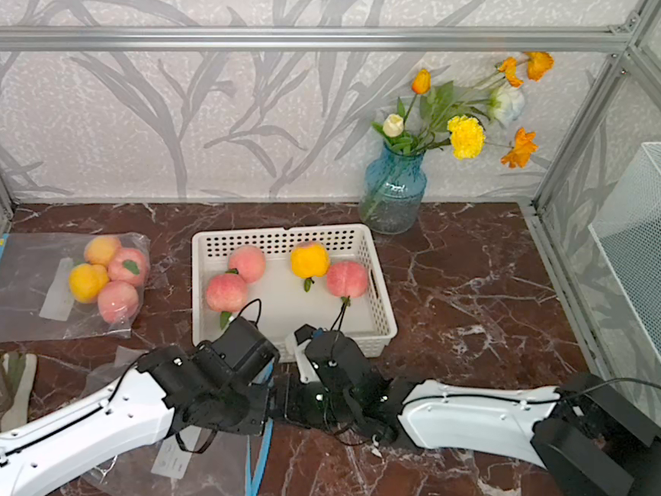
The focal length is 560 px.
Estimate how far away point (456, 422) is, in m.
0.577
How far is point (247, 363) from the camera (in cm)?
63.7
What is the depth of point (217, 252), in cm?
110.6
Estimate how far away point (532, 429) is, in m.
0.496
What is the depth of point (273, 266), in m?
1.113
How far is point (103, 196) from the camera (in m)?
1.266
